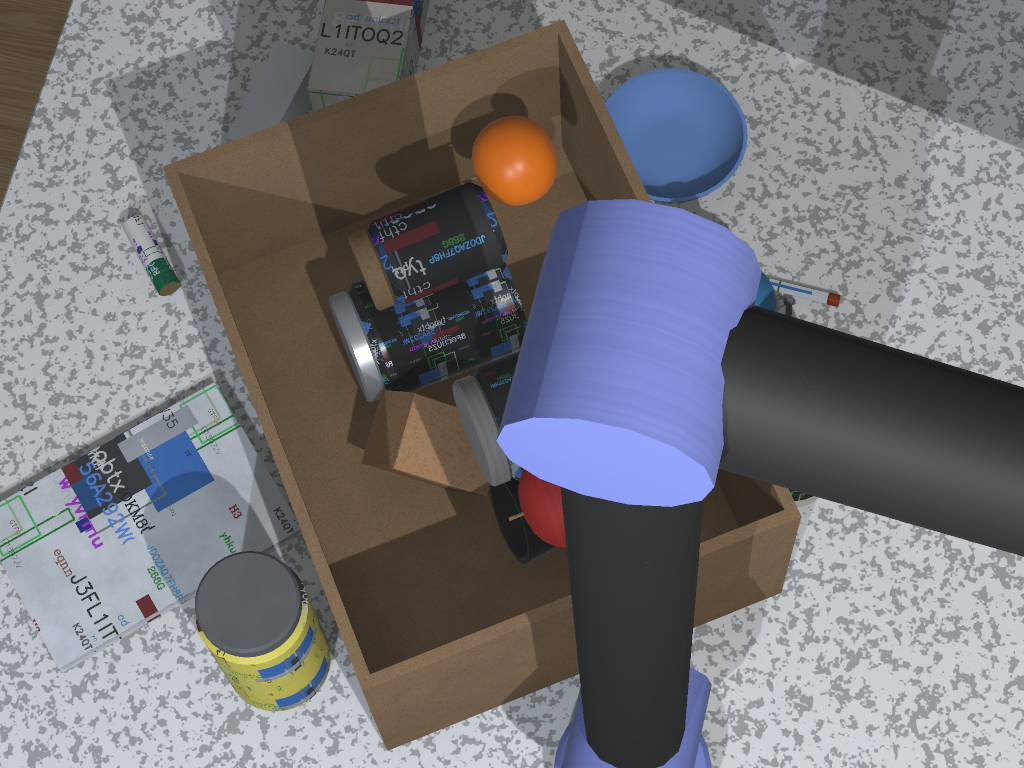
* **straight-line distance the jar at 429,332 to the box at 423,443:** 0.09 meters
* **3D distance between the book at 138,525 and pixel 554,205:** 0.40 meters
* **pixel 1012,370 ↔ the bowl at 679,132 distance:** 0.31 meters
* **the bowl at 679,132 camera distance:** 1.68 meters
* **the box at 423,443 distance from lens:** 1.50 meters
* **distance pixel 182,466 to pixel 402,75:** 0.34 meters
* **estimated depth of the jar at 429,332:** 1.54 meters
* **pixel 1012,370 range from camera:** 1.60 meters
